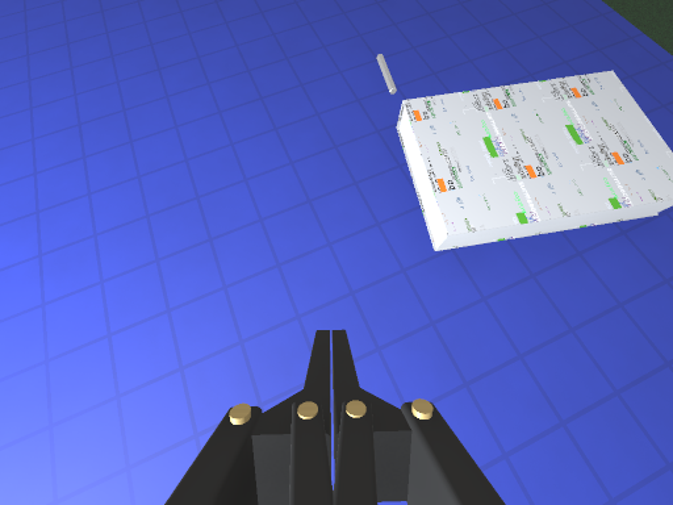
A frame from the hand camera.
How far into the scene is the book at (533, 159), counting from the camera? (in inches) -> The book at (533, 159) appears at a camera distance of 9.2 inches.
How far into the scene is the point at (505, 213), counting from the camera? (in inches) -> The point at (505, 213) appears at a camera distance of 8.5 inches.
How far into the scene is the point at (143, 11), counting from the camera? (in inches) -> The point at (143, 11) appears at a camera distance of 14.6 inches.
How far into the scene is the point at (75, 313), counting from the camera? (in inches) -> The point at (75, 313) appears at a camera distance of 9.1 inches.
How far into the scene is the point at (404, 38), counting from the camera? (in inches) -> The point at (404, 38) appears at a camera distance of 13.4 inches.
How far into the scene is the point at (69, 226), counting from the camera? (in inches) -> The point at (69, 226) appears at a camera distance of 10.2 inches.
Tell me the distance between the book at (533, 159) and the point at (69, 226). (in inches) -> The distance from the book at (533, 159) to the point at (69, 226) is 16.4 inches.
